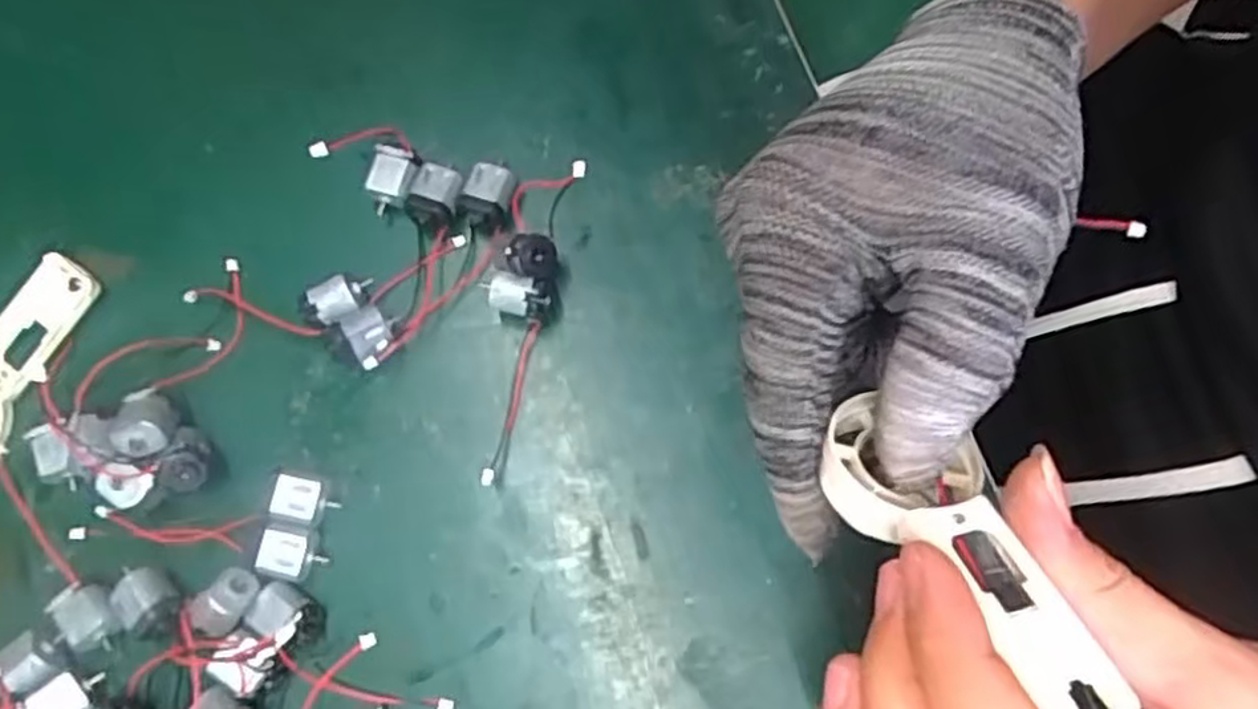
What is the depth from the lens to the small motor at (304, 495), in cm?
33.4
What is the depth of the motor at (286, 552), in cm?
32.9
